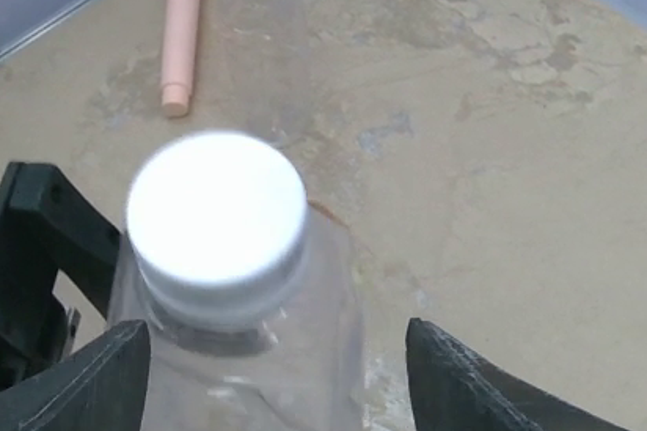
(1) If you pan a magnifier downward starting at the photo's top edge, which of the small bottle located at x=233, y=269 or the white cap located at x=215, y=203 does it pass over first?
Solution: the white cap
(2) Ranked by vertical place in the image, with rank 1 nearest the top edge, which of the white cap located at x=215, y=203 or the small bottle located at x=233, y=269 has the lower-numbered rank?
Solution: the white cap
